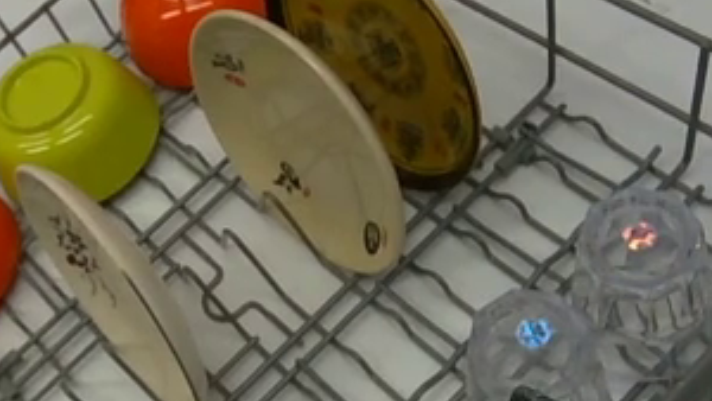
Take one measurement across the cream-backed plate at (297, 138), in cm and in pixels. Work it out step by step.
Physical size ≈ 14.7 cm
Edge pixels: (200, 25), (400, 254)
Size in pixels = √((400 − 200)² + (254 − 25)²) = 304 px
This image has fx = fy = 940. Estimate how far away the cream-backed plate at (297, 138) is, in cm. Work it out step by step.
Depth = focal length × physical size ÷ size in pixels = 940 × 14.7 ÷ 304 = 45.5 cm
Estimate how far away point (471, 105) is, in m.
0.427
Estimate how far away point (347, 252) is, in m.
0.490
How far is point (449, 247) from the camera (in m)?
0.488
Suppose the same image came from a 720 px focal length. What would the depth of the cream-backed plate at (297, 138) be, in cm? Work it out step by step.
Depth = focal length × physical size ÷ size in pixels = 720 × 14.7 ÷ 304 = 34.8 cm
